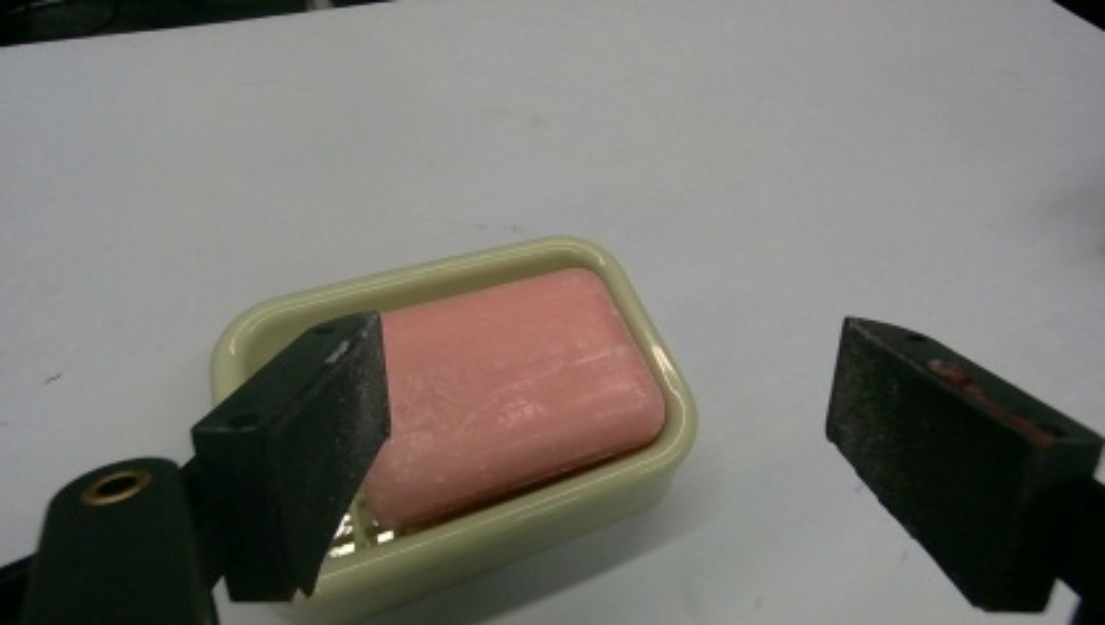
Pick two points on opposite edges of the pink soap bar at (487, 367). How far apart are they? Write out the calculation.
Actual size ≈ 5.2 cm
Edges: (464, 296), (527, 486)
Size in pixels = √((527 - 464)² + (486 - 296)²) = 200 px
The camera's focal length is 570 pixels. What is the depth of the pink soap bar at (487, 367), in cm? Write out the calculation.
Depth = focal length · actual size / size in pixels = 570 · 5.2 / 200 = 14.8 cm
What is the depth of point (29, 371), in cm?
17.5
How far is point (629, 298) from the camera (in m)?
0.177
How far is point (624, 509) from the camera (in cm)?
16.0
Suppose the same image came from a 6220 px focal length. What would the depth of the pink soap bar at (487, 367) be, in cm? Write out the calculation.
Depth = focal length · actual size / size in pixels = 6220 · 5.2 / 200 = 161.7 cm
